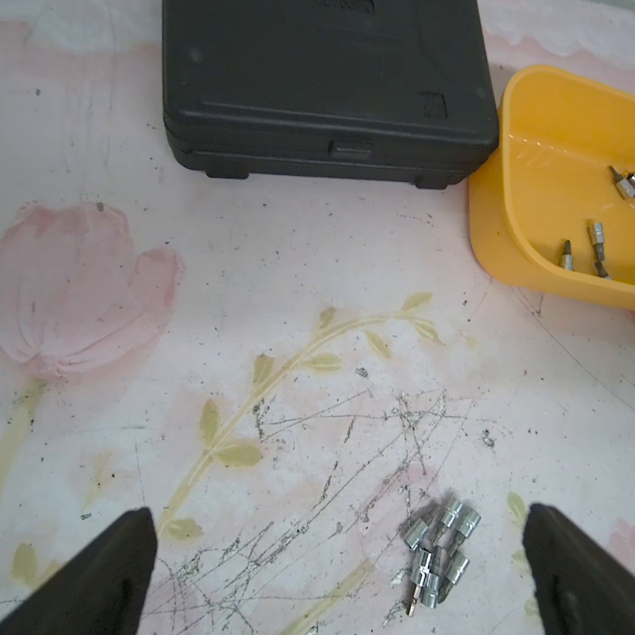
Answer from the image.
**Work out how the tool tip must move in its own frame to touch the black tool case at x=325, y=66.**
left 0.9 centimeters / up 10.3 centimeters / forward 23.0 centimeters

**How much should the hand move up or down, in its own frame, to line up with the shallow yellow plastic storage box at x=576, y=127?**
up 6.3 centimeters

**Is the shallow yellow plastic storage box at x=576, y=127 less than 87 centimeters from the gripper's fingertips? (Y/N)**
Y

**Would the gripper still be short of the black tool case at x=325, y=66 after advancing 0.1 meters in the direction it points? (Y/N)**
Y

